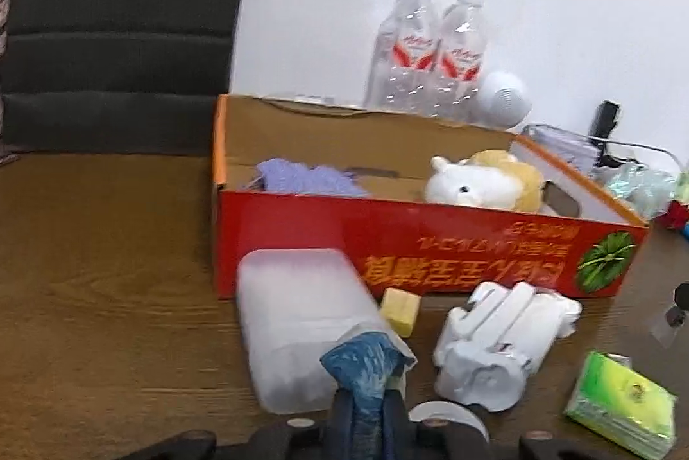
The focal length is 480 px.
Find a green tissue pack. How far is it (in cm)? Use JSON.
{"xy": [623, 415], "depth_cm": 22.6}
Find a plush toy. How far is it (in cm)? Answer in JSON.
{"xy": [485, 184], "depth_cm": 41.8}
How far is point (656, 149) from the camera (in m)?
0.757
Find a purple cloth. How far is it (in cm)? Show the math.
Location: (305, 177)
Edges: (256, 173), (357, 183)
Apparent size = sqrt((357 - 256)**2 + (183 - 173)**2) = 101 px
True size ~ 9.3 cm
Depth = focal length * true size / apparent size = 480 * 9.3 / 101 = 44.2 cm
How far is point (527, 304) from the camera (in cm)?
28.5
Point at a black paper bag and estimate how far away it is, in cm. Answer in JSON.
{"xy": [129, 0], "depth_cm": 35.8}
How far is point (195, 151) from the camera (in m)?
0.455
